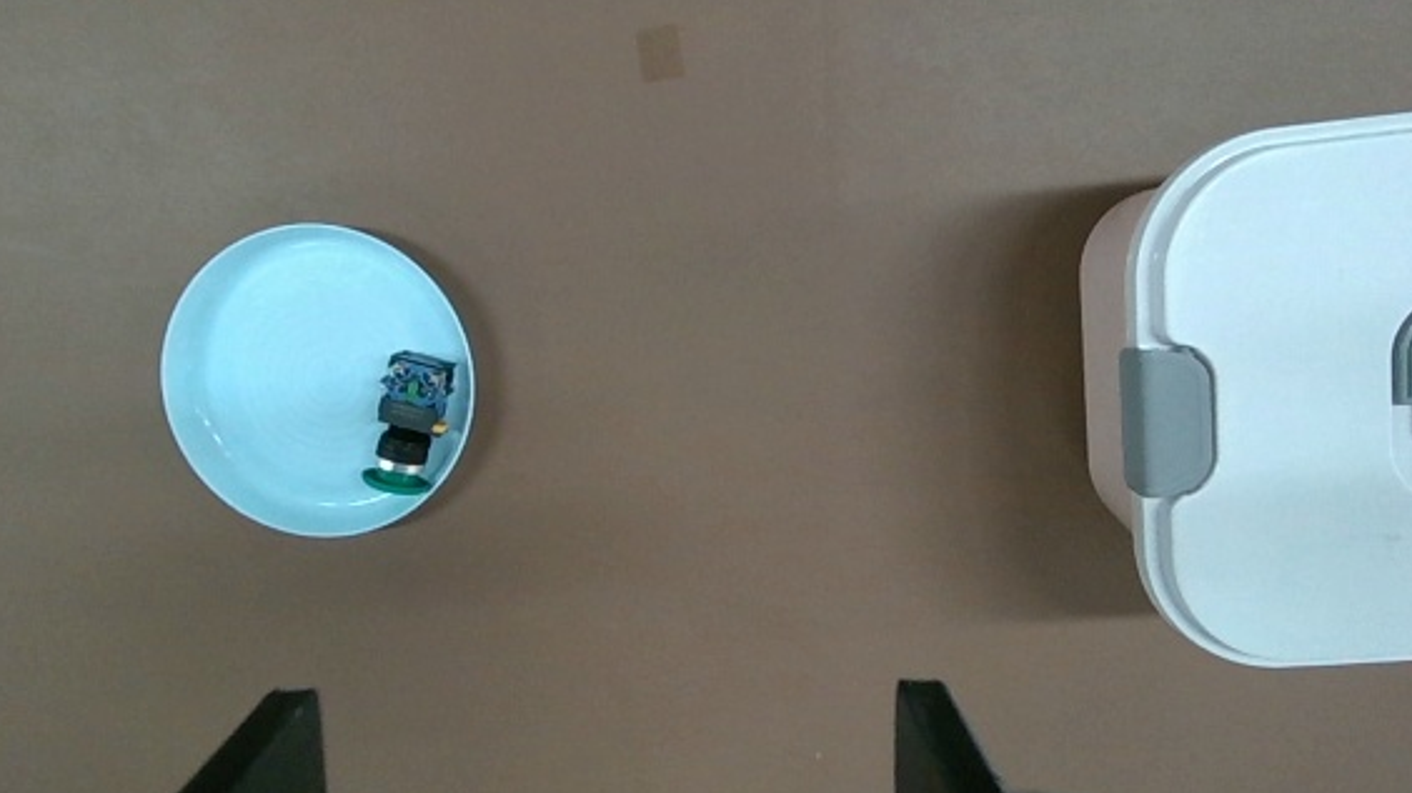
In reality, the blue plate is 19 cm wide.
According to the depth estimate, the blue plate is 57 cm from the camera.
